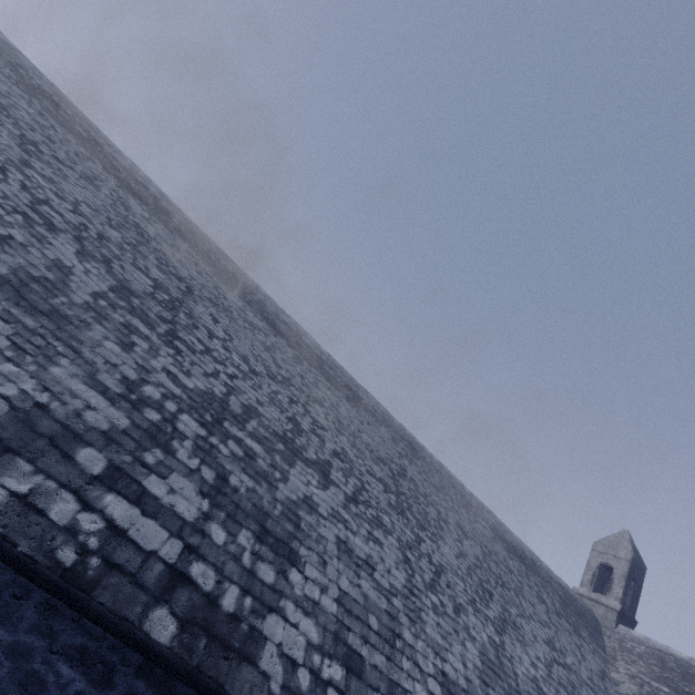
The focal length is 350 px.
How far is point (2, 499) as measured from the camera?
332 cm

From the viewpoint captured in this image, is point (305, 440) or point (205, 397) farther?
point (305, 440)

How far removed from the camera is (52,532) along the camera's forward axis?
11.3ft

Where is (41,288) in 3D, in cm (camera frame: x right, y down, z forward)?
(-461, -88, 532)

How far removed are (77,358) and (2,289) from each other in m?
1.32

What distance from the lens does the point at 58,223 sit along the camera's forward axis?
6609mm

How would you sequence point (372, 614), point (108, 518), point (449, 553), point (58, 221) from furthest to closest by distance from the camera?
point (449, 553), point (58, 221), point (372, 614), point (108, 518)

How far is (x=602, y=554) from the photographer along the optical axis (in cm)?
1631

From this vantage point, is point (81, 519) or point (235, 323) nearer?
point (81, 519)

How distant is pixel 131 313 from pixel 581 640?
16477 millimetres

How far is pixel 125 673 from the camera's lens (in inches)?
136

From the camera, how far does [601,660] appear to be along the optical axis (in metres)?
11.9

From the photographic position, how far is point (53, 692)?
3232mm

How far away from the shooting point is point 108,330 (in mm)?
5733

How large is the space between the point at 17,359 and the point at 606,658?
18.7m

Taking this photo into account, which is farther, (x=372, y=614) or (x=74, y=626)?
(x=372, y=614)

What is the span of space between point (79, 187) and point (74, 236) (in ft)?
6.93

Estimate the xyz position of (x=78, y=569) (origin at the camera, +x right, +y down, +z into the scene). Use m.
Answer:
(-2.59, 2.14, 3.39)

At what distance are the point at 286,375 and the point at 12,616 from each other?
6.48 metres

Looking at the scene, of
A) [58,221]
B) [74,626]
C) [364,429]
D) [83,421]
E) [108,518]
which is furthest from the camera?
[364,429]

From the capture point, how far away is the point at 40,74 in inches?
391

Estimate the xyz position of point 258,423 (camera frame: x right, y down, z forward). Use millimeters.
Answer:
(-1746, 1513, 6963)

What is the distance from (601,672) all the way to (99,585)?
15.3 metres
